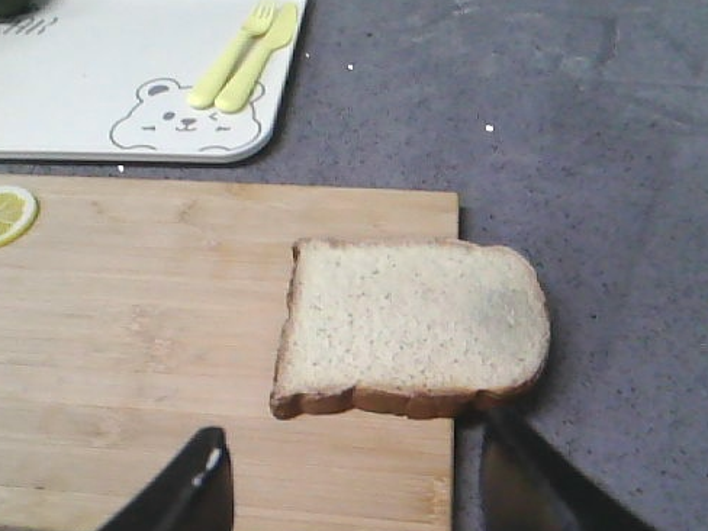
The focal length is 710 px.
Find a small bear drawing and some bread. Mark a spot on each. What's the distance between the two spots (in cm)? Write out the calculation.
Small bear drawing: at (160, 122), depth ≈ 55.2 cm
Bread: at (412, 328), depth ≈ 37.1 cm
Offset across the image ≈ 23.0 cm
Depth offset = 55.2 - 37.1 = 18.1 cm
Total distance = √(offset across the image² + depth offset²) = √(23.0² + 18.1²) = 29.3 cm
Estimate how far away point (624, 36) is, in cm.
60.7
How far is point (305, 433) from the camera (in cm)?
35.3
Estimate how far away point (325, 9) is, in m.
0.669
